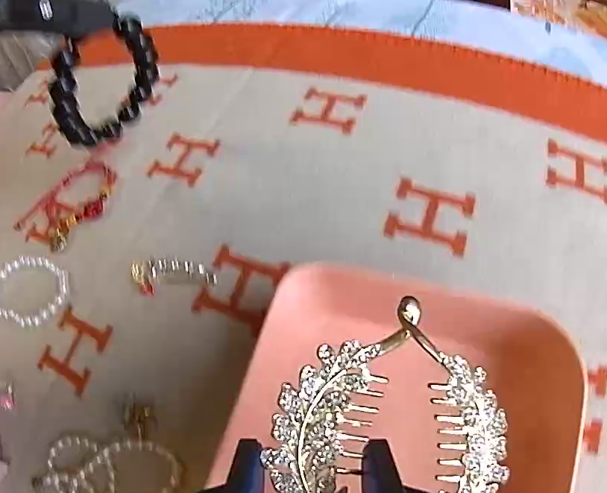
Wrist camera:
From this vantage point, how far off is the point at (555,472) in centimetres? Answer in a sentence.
It's 14.0 centimeters away.
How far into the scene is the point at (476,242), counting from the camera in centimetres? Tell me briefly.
Roughly 23.5 centimeters.
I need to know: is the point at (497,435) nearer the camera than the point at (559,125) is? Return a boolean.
true
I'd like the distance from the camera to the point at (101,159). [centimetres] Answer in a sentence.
It's roughly 33.6 centimeters from the lens.
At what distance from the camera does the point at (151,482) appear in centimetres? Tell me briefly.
Close to 19.1 centimeters.
